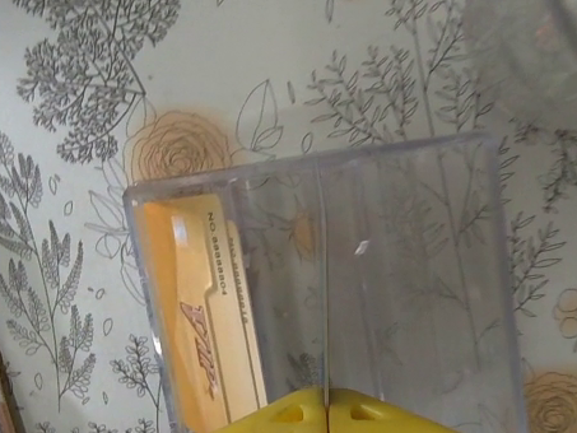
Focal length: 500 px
- Tell me how far into the scene the tan-orange credit card near (209, 313) sits, measured from the camera.
- Approx. 0.156 metres.
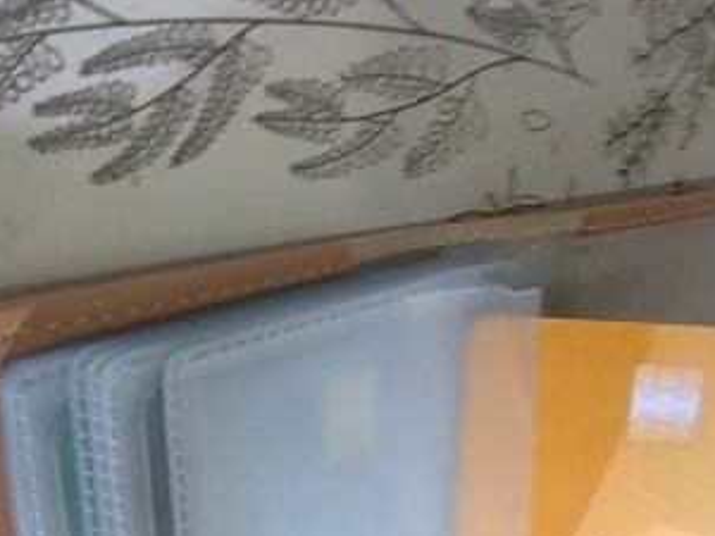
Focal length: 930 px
- Tell me how far into the scene the gold credit card near (620, 506) sits, measured from the camera.
- Approx. 0.131 metres.
